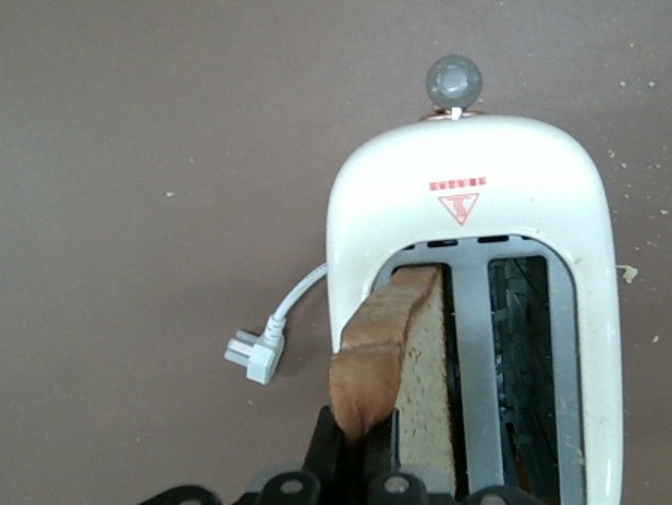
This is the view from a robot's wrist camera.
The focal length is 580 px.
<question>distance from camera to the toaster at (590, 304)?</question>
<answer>0.240 meters or so.</answer>
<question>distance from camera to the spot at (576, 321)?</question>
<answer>0.242 meters or so.</answer>
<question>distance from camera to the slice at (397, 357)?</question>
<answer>0.151 meters or so.</answer>
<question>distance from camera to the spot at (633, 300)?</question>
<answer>0.390 meters or so.</answer>
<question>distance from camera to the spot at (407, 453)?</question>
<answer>0.168 meters or so.</answer>
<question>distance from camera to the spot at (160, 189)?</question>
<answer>0.434 meters or so.</answer>
